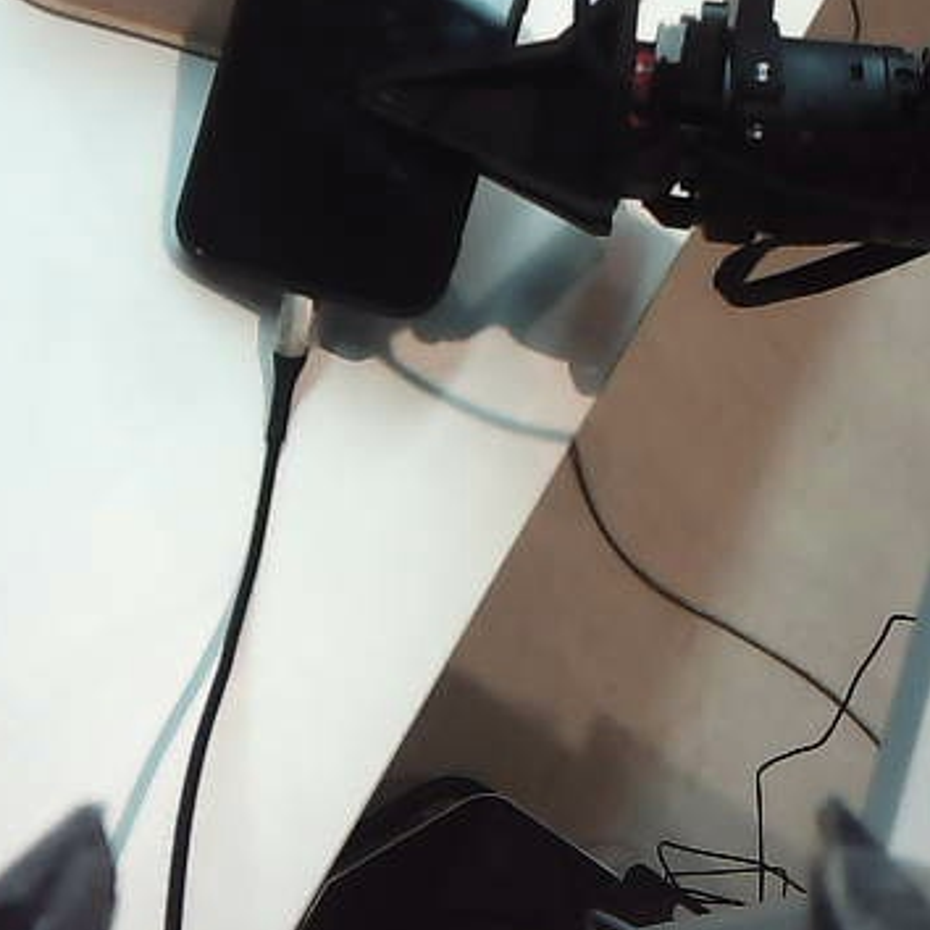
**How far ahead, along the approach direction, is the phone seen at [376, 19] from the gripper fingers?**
Looks like 12.0 in.

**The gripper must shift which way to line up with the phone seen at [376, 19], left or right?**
For the phone seen at [376, 19], it's left.

